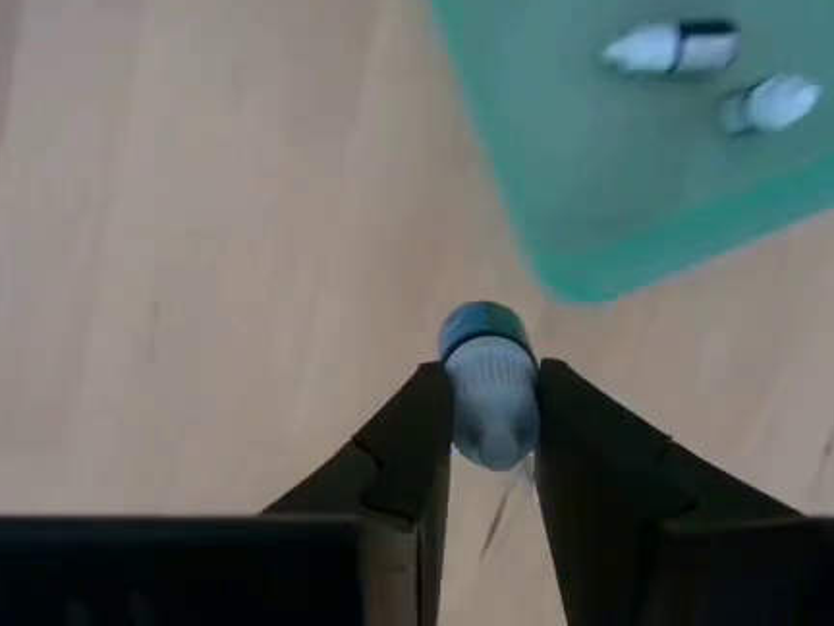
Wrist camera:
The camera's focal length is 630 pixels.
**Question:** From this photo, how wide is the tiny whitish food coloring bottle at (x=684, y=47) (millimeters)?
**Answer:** 19 mm

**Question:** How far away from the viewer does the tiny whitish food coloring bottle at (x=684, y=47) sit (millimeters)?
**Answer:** 243 mm

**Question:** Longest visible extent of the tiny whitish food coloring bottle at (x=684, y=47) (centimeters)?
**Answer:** 5.2 cm

